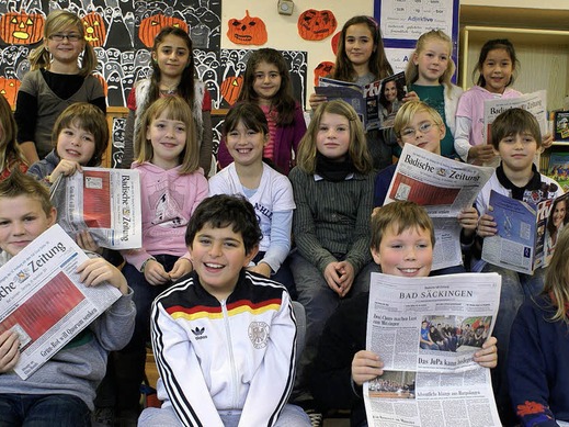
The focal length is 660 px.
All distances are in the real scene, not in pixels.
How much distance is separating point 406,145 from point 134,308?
41.5 inches

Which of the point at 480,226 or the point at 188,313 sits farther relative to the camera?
the point at 480,226

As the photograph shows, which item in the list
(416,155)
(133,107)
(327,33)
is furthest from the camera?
(327,33)

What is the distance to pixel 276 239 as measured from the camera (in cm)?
255

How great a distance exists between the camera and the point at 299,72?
4552 mm

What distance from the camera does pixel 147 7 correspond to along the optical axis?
14.4 ft

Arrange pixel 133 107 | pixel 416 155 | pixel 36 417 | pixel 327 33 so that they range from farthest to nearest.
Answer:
pixel 327 33
pixel 133 107
pixel 416 155
pixel 36 417

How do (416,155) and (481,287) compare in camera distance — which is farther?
(416,155)

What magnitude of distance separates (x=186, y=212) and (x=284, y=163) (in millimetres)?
717

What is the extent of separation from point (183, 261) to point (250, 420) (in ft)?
2.60

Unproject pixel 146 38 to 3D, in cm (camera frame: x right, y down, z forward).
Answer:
(-92, -117, 439)

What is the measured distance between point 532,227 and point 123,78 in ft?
9.97

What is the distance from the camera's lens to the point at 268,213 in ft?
8.51

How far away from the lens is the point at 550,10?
488 centimetres

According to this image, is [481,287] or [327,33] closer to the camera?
[481,287]

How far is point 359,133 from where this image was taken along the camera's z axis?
2663 mm

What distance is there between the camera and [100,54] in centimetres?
436

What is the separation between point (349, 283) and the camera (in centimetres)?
236

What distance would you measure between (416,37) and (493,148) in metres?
2.24

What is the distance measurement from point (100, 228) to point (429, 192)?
1167mm

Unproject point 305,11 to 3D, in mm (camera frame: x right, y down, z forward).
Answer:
(145, -1408, 4591)

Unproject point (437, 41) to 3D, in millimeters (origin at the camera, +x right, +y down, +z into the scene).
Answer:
(715, -802, 3069)

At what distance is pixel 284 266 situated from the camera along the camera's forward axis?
257 cm
